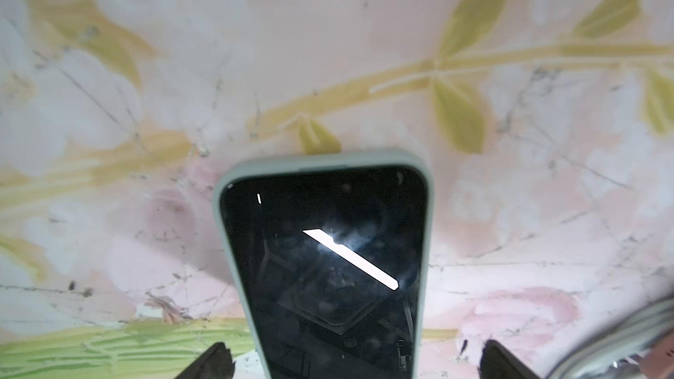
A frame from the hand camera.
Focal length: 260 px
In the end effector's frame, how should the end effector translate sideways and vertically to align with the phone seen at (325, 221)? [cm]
left: 1.0 cm, then up: 4.3 cm
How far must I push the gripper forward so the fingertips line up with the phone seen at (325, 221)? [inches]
around 0.6 in
